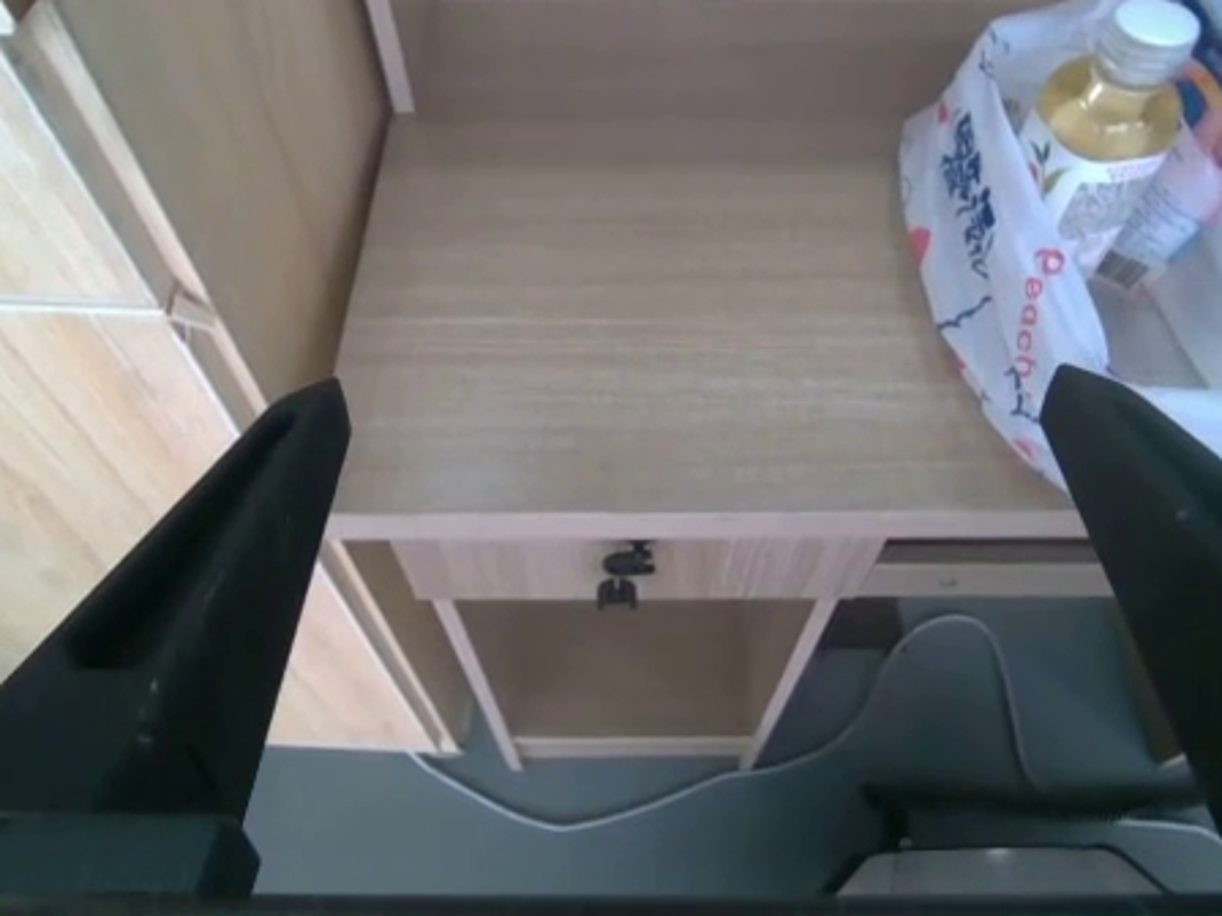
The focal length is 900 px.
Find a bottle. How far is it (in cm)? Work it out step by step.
Position in the image: (1108, 113)
Endpoints: (1045, 86), (1163, 155)
Span in pixels = √((1163 − 1045)² + (155 − 86)²) = 137 px
Real span ≈ 6.4 cm
Distance = focal length × real span / span in pixels = 900 × 6.4 / 137 = 42.0 cm
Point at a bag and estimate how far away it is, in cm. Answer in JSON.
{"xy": [1217, 342], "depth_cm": 47.1}
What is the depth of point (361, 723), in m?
0.939
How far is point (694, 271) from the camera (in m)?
0.539
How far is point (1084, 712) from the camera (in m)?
1.067
